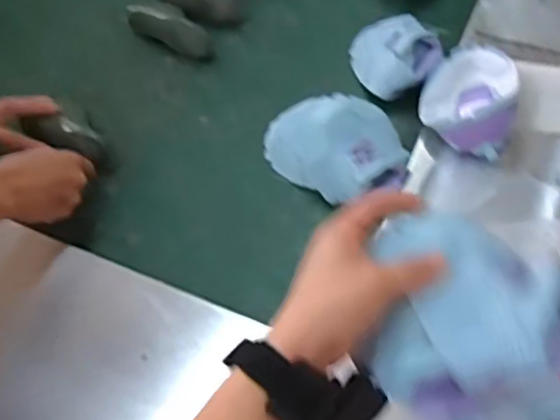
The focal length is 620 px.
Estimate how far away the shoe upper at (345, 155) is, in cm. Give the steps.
Opposite edges: (263, 154), (409, 154)
Real span ≈ 18.3 cm
Apparent span = 409 − 263 = 146 px
Depth = focal length × real span ÷ apparent span = 620 × 18.3 ÷ 146 = 77.7 cm
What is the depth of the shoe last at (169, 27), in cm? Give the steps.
Opposite edges: (126, 7), (212, 47)
Real span ≈ 13.6 cm
Apparent span = √((212 − 126)² + (47 − 7)²) = 95 px
Depth = focal length × real span ÷ apparent span = 620 × 13.6 ÷ 95 = 88.8 cm
